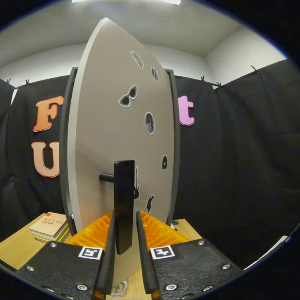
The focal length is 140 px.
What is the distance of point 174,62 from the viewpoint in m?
1.12

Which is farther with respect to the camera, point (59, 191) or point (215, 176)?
point (215, 176)

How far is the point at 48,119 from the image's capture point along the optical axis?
0.73m

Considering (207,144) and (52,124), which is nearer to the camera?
(52,124)

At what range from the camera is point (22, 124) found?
66.0 cm

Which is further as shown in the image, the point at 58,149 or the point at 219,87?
the point at 219,87

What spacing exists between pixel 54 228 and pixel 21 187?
53.5cm

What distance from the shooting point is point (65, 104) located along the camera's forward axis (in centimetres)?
31.1

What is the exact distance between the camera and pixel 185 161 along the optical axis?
3.264 ft

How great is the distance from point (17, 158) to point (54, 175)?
1.211 ft

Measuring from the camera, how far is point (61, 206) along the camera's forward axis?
27.66 inches

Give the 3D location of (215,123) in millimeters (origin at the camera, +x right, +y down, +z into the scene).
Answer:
(571, -264, 1063)

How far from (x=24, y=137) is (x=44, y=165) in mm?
302

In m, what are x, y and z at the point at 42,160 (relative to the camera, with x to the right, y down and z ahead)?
(-0.695, 0.071, 0.697)

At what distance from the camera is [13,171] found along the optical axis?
59.8cm

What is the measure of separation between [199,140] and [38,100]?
1.30 metres

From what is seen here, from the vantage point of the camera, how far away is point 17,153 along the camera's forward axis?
0.64 meters
